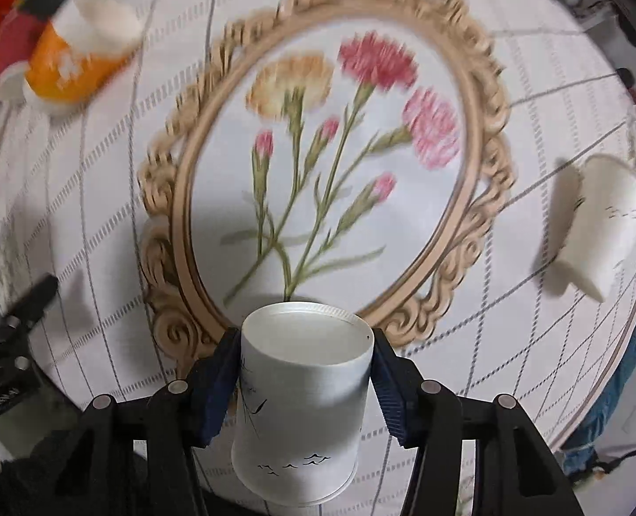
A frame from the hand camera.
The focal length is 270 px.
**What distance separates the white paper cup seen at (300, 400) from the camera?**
7.8 centimetres

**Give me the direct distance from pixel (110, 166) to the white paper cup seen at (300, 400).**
13.6 centimetres

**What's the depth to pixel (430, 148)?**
9.9 centimetres

